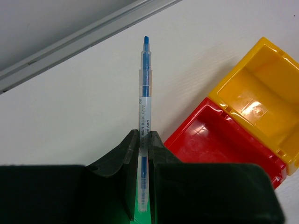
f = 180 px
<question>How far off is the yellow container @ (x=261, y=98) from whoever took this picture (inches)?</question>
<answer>That's 12.7 in.</answer>
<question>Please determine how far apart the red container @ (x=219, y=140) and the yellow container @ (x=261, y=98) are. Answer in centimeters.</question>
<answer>10.7 cm or so.</answer>
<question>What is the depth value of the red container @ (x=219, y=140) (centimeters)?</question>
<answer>I'd estimate 31.9 cm.</answer>
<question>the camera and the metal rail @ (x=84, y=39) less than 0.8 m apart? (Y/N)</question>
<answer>Y.</answer>
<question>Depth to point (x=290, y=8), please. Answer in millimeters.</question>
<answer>Point (x=290, y=8) sits about 332 mm away.</answer>
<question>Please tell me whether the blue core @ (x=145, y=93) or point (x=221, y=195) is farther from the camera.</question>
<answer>The blue core @ (x=145, y=93) is deeper.</answer>
